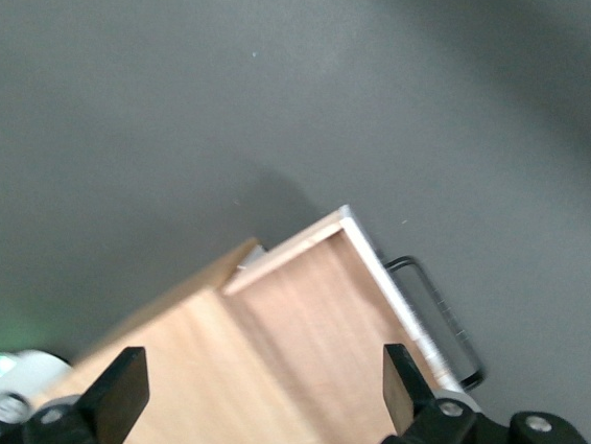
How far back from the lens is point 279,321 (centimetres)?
48.4
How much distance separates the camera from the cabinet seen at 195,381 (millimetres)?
411
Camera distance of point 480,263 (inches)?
22.2
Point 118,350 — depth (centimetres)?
42.0
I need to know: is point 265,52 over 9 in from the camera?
Yes
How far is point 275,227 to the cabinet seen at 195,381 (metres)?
0.248
